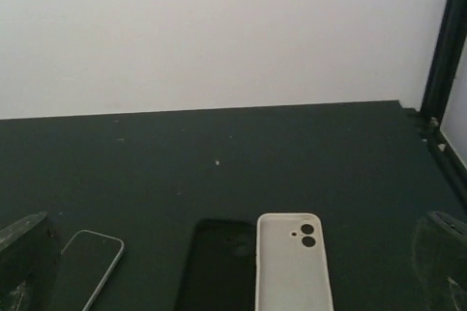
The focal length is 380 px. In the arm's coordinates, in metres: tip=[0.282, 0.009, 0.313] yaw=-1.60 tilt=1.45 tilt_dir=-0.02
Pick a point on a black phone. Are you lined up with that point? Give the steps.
Black phone: pixel (214, 303)
Going straight down, the gripper lands: below the picture
Gap right in the picture ≈ -0.041 m
Gap up in the picture ≈ 0.148 m
Picture right, in the arm's axes = (cos(yaw), sin(yaw)) = (cos(-1.60), sin(-1.60)) = (-0.029, -1.000)
Picture up, in the arm's axes = (-sin(yaw), cos(yaw)) = (1.000, -0.029)
Move = gap right × picture right + gap up × picture up = -0.041 × (-0.029, -1.000) + 0.148 × (1.000, -0.029) = (0.149, 0.037) m
Target = tip + move = (0.282, 0.009) + (0.149, 0.037) = (0.431, 0.046) m
Length of the move = √(0.149² + 0.037²) = 0.154 m
Lined up (within 0.02 m)? 0.154 ≥ 0.02, so no
